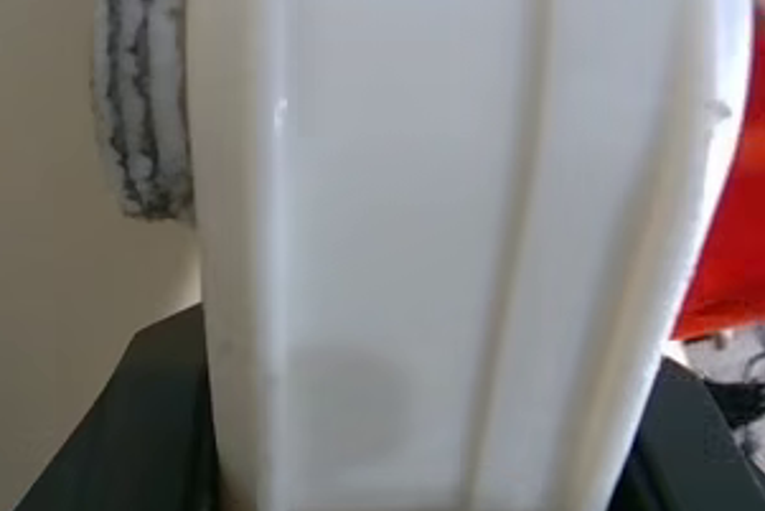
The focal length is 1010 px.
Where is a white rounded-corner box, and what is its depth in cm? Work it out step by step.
Pixel: (425, 62)
Edge pixels: (125, 202), (709, 215)
Size in pixels = √((709 − 125)² + (215 − 202)²) = 584 px
Real size ≈ 3.6 cm
Distance = focal length × real size ÷ size in pixels = 1010 × 3.6 ÷ 584 = 6.2 cm
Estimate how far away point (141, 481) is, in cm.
6.5
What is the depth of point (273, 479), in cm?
6.3
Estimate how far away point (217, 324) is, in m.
0.061
